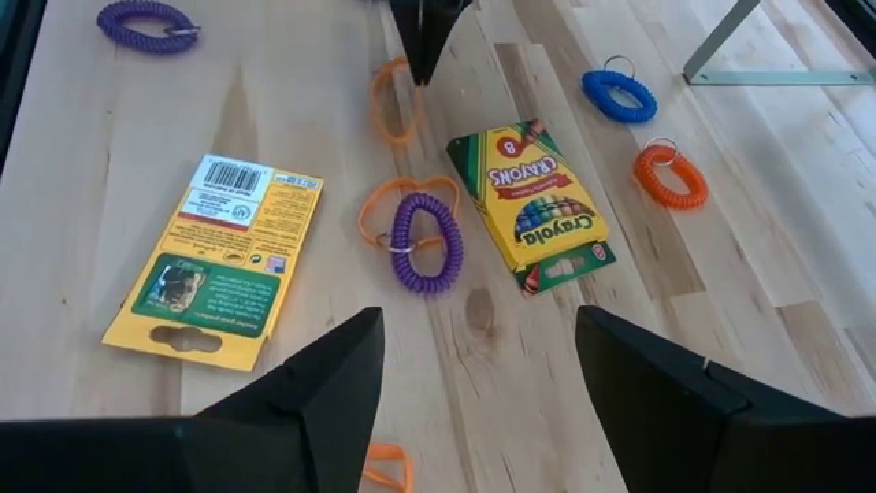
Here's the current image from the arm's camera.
Operator: From the camera's view, does putting your hand on the right side of the purple coil seen at x=427, y=285 and pushing move the purple coil seen at x=427, y=285 toward the blue coil seen at x=600, y=81?
Robot: No.
Operator: In this photo, which edge of the purple coil seen at x=427, y=285 faces toward the orange coil seen at x=659, y=155: right or left?
Robot: Right.
Operator: Which of the purple coil seen at x=427, y=285 or the blue coil seen at x=600, y=81 has the larger y coordinate if y increases downward in the image?
Robot: The purple coil.
Operator: Taking min over x of the image's centre point and the blue coil seen at x=600, y=81, which would be picked, the object or the centre?
Robot: The centre.
